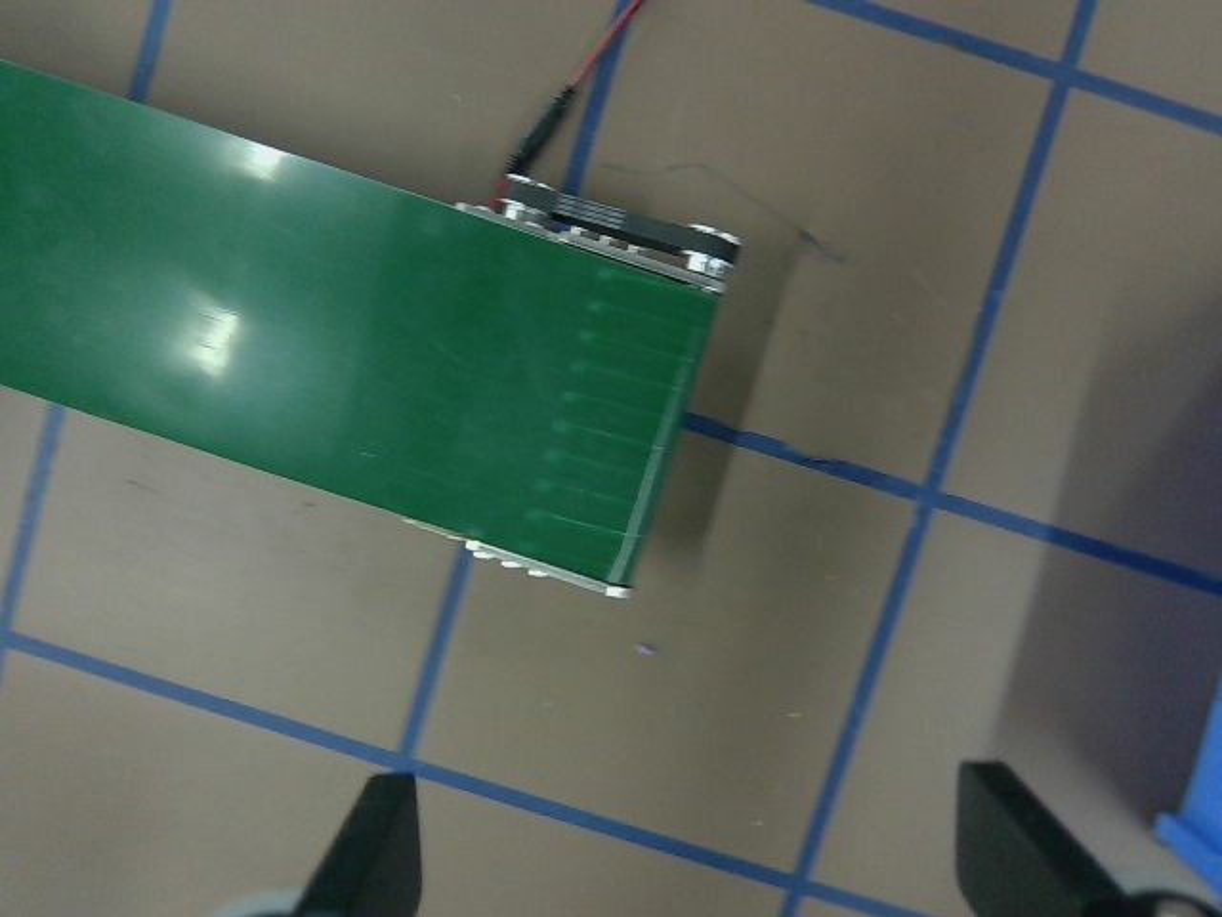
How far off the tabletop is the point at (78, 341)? 2.8 in.
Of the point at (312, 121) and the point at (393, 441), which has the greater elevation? The point at (393, 441).
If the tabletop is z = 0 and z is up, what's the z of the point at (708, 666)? 0.0 in.
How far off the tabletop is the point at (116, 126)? 2.7 in.
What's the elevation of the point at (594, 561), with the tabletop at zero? 2.9 in.
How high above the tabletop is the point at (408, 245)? 2.8 in.
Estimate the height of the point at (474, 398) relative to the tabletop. 2.8 in.
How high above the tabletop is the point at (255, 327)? 2.8 in.
